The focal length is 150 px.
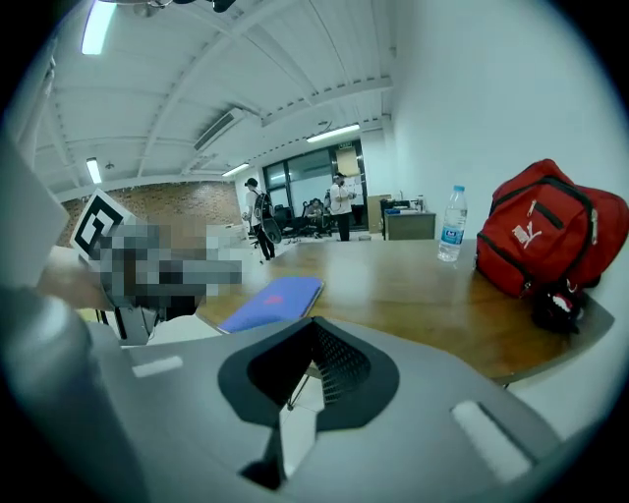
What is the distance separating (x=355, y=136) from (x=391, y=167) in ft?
4.447

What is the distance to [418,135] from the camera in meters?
1.248

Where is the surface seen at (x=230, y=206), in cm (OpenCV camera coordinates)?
(-307.9, -150.9, 489.2)

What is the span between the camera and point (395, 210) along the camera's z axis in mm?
1449

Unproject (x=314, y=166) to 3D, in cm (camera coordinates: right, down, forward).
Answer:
(-2.9, -245.0, 412.6)

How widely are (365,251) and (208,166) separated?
16.955ft

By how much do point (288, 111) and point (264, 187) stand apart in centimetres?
288.7

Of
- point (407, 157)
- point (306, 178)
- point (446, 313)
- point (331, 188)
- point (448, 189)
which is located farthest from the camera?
point (306, 178)

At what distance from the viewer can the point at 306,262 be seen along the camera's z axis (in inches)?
20.94

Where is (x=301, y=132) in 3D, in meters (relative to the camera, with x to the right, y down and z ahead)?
(-0.351, -2.963, 3.220)

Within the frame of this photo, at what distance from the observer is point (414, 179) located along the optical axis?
1.755 meters

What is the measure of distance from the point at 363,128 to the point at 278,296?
4.298 m

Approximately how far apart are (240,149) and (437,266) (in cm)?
455.9

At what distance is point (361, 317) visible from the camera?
0.239 meters

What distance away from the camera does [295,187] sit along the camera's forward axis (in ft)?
14.969

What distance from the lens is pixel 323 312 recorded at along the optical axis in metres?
0.268

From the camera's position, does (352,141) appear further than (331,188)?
Yes

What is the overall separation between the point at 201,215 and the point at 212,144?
253.6 cm

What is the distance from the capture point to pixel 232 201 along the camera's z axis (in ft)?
16.178

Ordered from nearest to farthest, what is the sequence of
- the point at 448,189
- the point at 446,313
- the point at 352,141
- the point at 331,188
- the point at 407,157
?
the point at 446,313 → the point at 448,189 → the point at 407,157 → the point at 331,188 → the point at 352,141

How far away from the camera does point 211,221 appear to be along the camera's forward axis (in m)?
4.380

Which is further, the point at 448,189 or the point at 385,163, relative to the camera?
the point at 385,163

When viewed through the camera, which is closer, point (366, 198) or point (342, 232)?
point (342, 232)
